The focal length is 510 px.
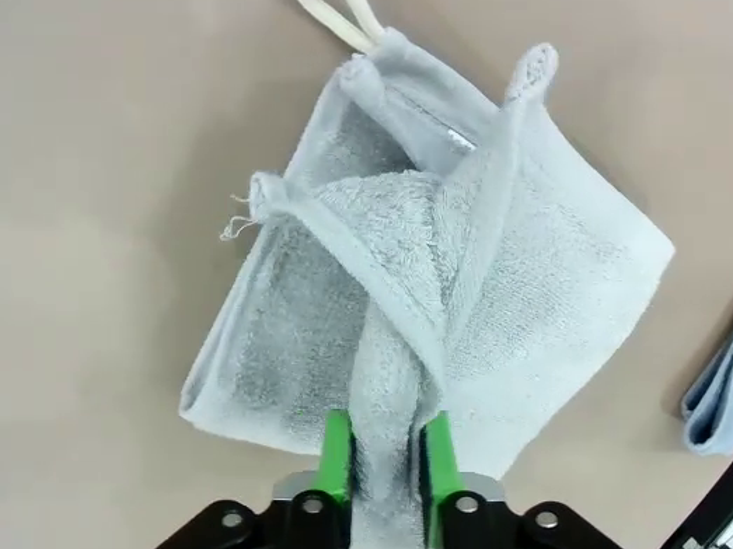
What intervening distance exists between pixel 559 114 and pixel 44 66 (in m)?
0.192

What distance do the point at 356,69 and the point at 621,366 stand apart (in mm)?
241

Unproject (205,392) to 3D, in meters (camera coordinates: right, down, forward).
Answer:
(-0.060, 0.043, 0.179)

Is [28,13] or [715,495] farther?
[715,495]

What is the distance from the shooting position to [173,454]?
21.1 cm

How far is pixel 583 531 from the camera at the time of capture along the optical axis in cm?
8.7

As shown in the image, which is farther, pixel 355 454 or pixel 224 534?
pixel 355 454

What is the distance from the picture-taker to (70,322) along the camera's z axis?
0.170 metres

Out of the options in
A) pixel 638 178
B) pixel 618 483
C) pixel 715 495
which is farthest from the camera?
pixel 715 495

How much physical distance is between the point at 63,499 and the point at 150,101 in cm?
19.3

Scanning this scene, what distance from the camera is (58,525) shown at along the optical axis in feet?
0.690

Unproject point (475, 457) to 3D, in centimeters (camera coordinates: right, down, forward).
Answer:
(4.2, 7.2, 18.7)

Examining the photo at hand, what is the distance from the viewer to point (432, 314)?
128mm

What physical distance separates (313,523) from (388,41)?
0.459 ft

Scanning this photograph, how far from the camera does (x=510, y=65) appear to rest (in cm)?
17.6

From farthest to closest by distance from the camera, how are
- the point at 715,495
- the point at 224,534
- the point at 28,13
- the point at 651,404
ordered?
1. the point at 715,495
2. the point at 651,404
3. the point at 28,13
4. the point at 224,534

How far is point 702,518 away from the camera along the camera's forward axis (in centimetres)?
111.0

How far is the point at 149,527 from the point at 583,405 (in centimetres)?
26.2

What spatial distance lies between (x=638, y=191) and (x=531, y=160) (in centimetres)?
11.0

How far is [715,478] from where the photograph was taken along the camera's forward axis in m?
0.467

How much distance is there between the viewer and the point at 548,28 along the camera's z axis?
17.3 cm

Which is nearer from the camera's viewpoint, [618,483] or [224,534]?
[224,534]

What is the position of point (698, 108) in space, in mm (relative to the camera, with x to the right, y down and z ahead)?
(169, -88, 213)
